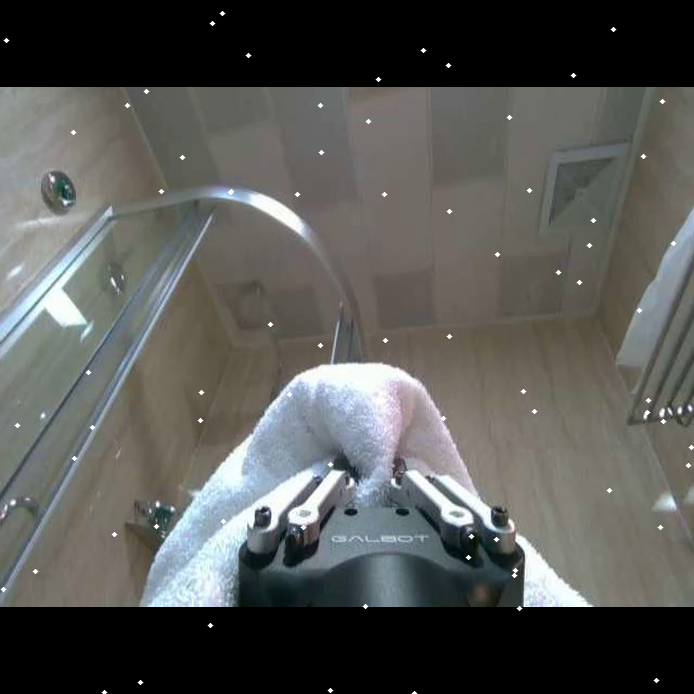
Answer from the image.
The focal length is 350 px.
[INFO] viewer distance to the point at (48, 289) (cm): 108.6
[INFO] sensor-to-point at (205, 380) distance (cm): 193.4
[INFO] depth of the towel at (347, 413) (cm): 21.3
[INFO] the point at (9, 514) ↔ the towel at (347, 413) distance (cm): 81.2
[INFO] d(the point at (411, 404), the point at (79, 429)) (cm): 82.6
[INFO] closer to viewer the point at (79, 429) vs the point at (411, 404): point at (411, 404)
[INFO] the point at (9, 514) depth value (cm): 66.2
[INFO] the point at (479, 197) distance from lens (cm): 155.0
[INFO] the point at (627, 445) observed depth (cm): 141.4
